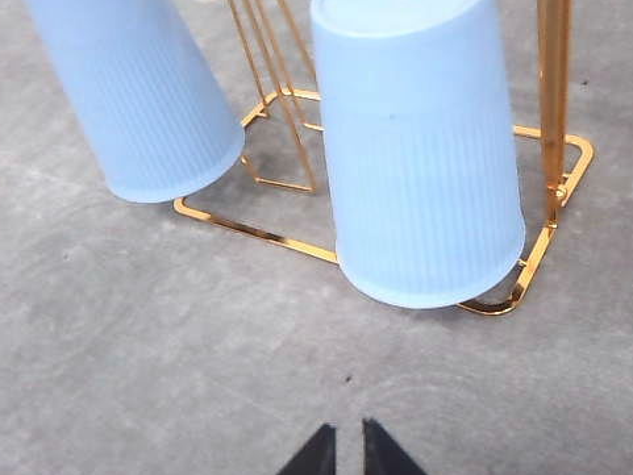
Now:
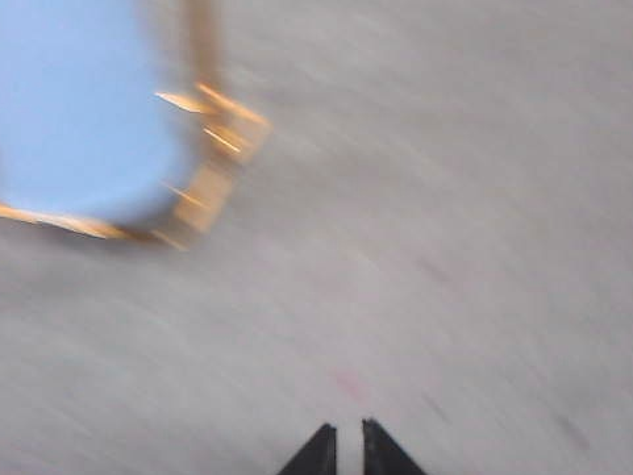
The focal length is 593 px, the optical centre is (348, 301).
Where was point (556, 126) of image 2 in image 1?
out of view
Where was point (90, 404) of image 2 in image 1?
out of view
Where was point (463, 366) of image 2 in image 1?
out of view
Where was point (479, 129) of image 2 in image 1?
out of view
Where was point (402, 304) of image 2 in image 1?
out of view
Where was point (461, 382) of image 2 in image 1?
out of view
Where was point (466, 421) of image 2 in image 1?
out of view
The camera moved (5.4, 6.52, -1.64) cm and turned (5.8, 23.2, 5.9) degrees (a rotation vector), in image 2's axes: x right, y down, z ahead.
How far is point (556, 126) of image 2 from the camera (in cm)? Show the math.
Match in image 1: out of view, so can't triangulate
Estimated depth ≈ 36.9 cm
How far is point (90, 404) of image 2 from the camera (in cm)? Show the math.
Match in image 1: out of view, so can't triangulate
Estimated depth ≈ 23.2 cm
